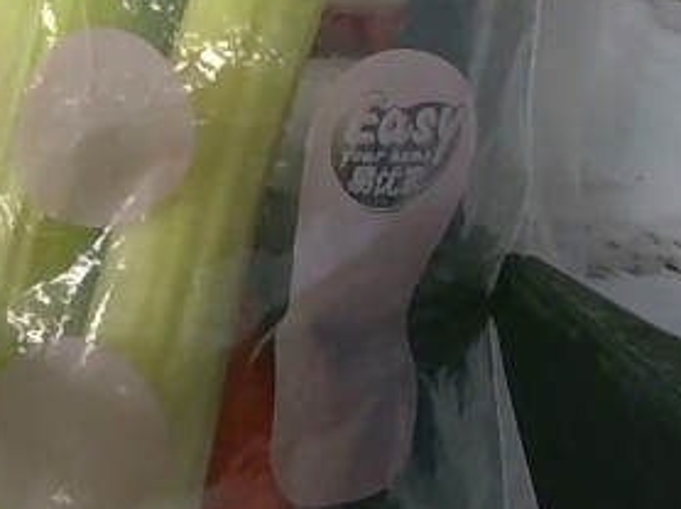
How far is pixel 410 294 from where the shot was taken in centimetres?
13.4

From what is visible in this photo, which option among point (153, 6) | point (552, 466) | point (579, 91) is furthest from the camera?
point (579, 91)

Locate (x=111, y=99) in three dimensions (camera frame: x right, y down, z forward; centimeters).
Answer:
(-2.8, -1.9, 11.4)

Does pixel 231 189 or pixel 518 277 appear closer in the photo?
pixel 231 189

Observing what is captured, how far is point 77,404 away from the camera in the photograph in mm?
119

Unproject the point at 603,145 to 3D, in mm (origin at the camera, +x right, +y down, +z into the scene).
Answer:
(49, -21, 186)

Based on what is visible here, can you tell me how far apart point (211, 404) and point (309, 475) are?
0.72 inches

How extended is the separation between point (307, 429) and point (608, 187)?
8.8 centimetres

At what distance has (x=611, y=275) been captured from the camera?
191 mm

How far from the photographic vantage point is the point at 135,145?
0.377 ft

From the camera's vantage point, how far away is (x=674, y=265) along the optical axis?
0.19 meters

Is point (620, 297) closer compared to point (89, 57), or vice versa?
point (89, 57)

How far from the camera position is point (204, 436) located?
0.402ft

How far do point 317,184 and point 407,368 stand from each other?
3.2cm

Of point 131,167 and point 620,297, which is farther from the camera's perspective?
point 620,297

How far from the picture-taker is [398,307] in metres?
0.13

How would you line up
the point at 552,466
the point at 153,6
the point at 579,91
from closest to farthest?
the point at 153,6 < the point at 552,466 < the point at 579,91

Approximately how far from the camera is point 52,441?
120mm

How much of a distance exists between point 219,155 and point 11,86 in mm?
29

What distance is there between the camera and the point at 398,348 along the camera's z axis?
135mm

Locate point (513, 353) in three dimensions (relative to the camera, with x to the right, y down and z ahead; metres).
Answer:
(0.025, 0.015, 0.149)

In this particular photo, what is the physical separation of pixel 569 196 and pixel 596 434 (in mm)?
82

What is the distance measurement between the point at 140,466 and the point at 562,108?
4.31 inches
